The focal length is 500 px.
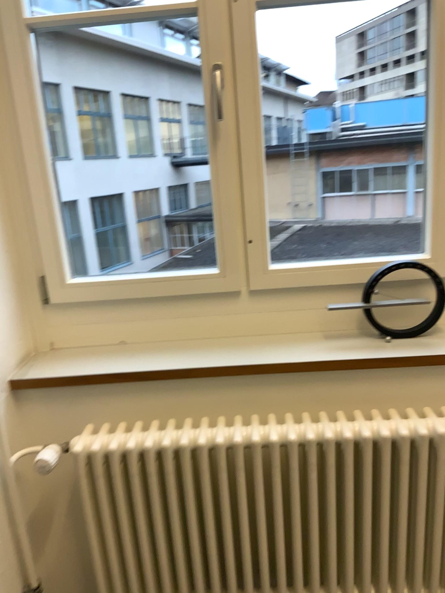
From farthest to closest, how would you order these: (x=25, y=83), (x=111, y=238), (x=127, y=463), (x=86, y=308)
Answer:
1. (x=111, y=238)
2. (x=86, y=308)
3. (x=25, y=83)
4. (x=127, y=463)

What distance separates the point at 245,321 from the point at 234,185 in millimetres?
421

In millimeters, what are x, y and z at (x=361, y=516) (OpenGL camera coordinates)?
(378, -611, -1336)

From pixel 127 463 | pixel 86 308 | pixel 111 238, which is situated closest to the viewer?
pixel 127 463

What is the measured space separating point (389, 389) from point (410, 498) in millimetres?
285

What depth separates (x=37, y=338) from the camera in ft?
5.10

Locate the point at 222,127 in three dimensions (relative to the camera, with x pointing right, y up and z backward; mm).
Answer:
(3, 453, -1379)

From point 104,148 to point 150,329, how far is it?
2.79m

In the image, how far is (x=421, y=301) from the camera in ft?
4.94

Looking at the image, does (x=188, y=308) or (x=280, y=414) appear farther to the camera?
(x=188, y=308)

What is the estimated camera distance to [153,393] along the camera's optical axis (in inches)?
56.3

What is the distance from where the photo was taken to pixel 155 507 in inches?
52.6

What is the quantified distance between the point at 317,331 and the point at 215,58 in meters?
0.85

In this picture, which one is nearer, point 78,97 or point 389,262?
point 389,262

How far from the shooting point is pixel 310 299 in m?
1.53

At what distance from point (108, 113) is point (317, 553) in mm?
3465

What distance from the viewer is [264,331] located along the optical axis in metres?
1.55

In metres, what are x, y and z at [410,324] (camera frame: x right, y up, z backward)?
(0.58, -0.10, -1.51)

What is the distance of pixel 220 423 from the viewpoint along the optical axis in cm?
135

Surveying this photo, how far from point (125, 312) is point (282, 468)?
0.66 m

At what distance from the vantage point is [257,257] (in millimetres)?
1485

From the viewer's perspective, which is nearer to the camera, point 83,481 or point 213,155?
point 83,481

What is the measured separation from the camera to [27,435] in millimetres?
1424
